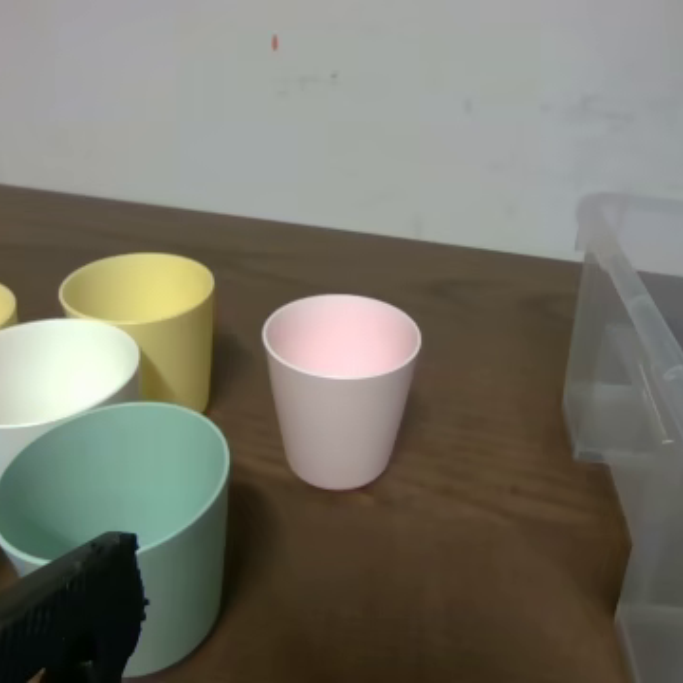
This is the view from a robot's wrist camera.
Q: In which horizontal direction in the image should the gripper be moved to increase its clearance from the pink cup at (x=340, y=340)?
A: Right.
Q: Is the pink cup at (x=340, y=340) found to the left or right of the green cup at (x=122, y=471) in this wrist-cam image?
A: Right.
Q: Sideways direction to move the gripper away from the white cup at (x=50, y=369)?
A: Right.
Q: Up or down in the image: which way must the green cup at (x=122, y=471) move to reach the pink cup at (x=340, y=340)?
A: Up.
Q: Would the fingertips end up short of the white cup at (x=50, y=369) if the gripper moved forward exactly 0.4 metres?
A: Nope.
